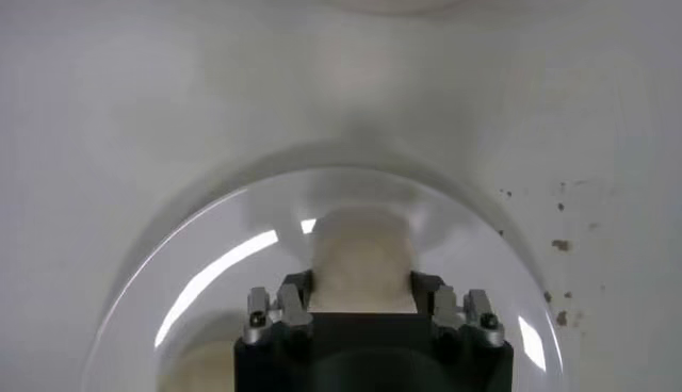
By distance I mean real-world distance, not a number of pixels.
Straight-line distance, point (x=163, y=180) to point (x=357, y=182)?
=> 135 millimeters
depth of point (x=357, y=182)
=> 233 millimeters
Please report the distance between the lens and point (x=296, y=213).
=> 235 millimeters
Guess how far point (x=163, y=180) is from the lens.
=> 243 millimeters
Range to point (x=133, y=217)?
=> 240 millimeters
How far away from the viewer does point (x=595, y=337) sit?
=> 269 millimeters
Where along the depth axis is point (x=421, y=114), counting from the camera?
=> 260 millimeters
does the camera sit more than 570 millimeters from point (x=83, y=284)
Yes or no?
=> no
